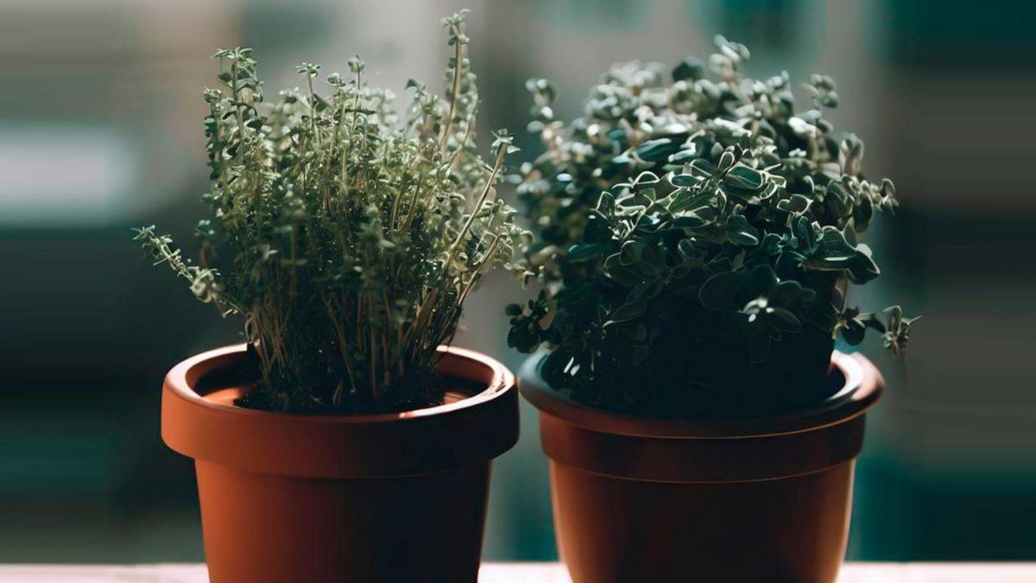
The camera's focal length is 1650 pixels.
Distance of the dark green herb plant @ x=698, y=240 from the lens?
~63.0 centimetres

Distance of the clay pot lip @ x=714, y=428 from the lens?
~61.5 centimetres

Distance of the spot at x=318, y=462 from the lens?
~59.2 centimetres

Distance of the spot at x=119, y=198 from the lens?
~85.9 centimetres

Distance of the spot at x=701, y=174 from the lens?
~63.8 centimetres

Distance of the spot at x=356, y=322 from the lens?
~62.0 centimetres

